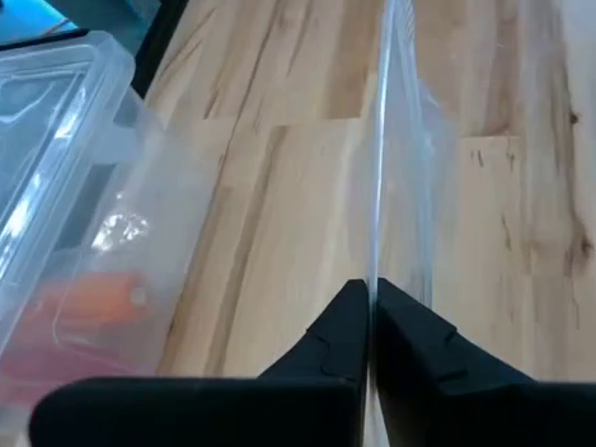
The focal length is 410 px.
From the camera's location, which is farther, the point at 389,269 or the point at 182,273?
the point at 182,273

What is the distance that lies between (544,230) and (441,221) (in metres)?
0.070

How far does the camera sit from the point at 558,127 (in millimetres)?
307

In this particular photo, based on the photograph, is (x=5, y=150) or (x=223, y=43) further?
(x=223, y=43)

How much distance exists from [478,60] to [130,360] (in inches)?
15.19

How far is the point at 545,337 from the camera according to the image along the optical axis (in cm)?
24.9

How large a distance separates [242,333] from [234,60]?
1.043 ft

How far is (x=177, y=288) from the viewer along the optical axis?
361mm

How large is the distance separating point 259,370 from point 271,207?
0.139 m

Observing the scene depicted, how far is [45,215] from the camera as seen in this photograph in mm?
223

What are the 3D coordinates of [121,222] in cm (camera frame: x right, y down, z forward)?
(-12.5, 0.0, 29.9)

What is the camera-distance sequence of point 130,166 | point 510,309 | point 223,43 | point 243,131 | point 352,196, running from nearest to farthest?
point 510,309 < point 130,166 < point 352,196 < point 243,131 < point 223,43

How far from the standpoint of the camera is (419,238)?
0.298 meters

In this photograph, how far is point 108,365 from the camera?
295 mm

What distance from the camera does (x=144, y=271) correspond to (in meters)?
0.334

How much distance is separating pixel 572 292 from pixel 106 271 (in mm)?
311

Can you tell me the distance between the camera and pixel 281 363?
0.211ft

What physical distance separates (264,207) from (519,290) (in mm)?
215

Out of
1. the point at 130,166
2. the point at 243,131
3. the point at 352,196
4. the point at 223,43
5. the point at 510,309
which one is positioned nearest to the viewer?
the point at 510,309

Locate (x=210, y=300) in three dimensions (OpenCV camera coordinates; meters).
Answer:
(-0.073, 0.065, 0.348)

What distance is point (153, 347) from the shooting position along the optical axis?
1.108 ft

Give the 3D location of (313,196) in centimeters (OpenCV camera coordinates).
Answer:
(1.4, -2.4, 35.8)

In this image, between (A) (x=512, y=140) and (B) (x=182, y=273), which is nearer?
(A) (x=512, y=140)
